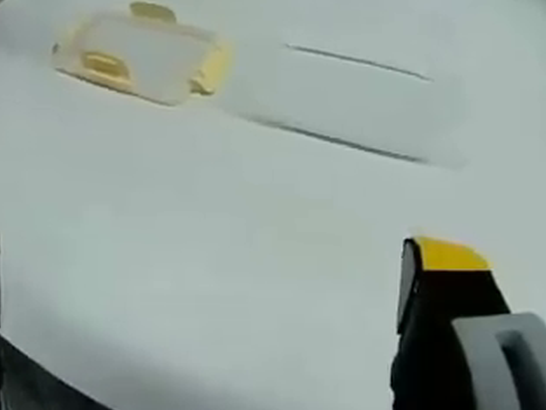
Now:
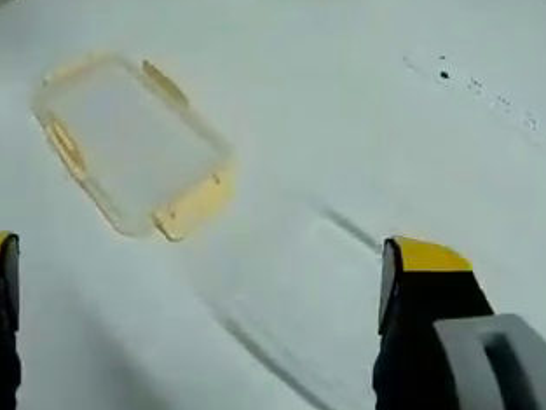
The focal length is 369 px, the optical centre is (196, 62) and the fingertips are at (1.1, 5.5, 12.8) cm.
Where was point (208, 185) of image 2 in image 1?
[215, 54]
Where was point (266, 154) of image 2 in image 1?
[241, 30]
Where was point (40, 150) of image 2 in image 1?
[79, 86]
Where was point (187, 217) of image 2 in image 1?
[212, 74]
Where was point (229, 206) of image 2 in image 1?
[233, 63]
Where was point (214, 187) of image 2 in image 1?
[219, 53]
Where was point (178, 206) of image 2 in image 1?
[204, 68]
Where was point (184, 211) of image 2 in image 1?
[209, 71]
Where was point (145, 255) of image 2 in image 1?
[191, 110]
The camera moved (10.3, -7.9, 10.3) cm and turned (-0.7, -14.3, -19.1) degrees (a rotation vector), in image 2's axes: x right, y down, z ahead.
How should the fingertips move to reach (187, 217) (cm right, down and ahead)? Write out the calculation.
In image 1: (212, 74)
Lens distortion: too large to triangulate
Depth ≈ 23.6 cm
Right of the camera ≈ -0.6 cm
Down from the camera ≈ 10.5 cm
Offset = (right, down, depth) - fingertips = (-0.6, 10.5, 23.6) - (1.1, 5.5, 12.8) = (-1.7, 5.0, 10.8) cm
Between the fingers? no
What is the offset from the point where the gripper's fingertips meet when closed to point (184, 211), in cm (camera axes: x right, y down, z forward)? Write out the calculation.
In image 1: (209, 71)
Lens distortion: too large to triangulate
Depth ≈ 23.6 cm
Right of the camera ≈ -0.9 cm
Down from the camera ≈ 10.1 cm
Offset = (right, down, depth) - fingertips = (-0.9, 10.1, 23.6) - (1.1, 5.5, 12.8) = (-2.0, 4.6, 10.8) cm
Between the fingers? no
